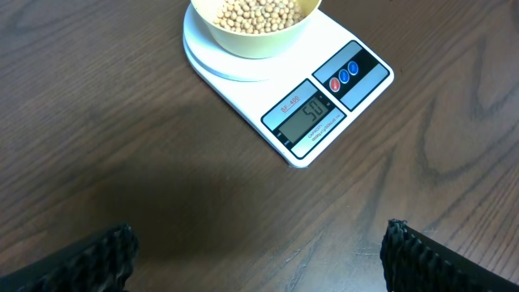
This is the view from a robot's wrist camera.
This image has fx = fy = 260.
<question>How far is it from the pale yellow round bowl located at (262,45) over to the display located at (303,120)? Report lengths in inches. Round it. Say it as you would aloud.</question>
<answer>three inches</answer>
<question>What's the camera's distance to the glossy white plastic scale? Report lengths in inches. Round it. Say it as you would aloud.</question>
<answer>ten inches</answer>
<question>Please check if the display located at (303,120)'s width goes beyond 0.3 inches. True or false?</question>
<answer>true</answer>
